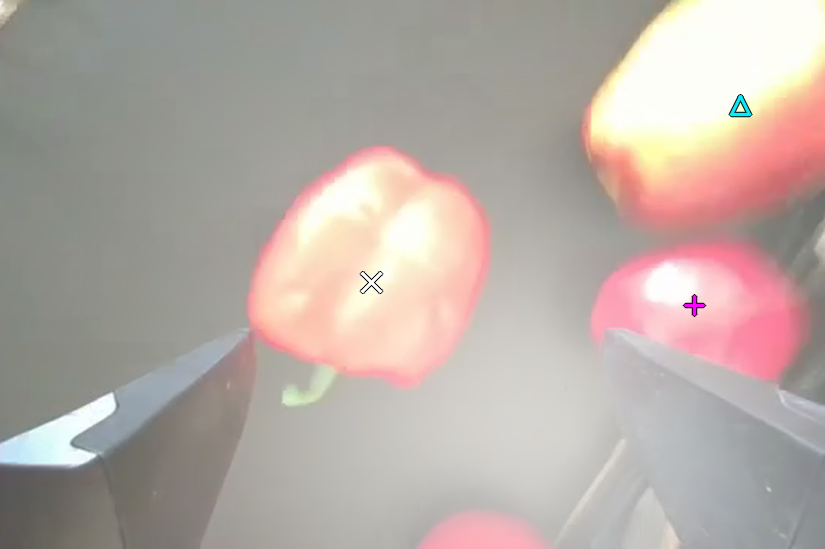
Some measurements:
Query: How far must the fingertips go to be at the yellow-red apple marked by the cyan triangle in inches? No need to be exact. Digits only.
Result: 5
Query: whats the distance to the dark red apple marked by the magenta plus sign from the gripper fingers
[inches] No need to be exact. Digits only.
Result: 5
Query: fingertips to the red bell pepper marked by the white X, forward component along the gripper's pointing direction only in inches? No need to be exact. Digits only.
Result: 2
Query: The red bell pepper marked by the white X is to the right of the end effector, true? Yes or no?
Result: No.
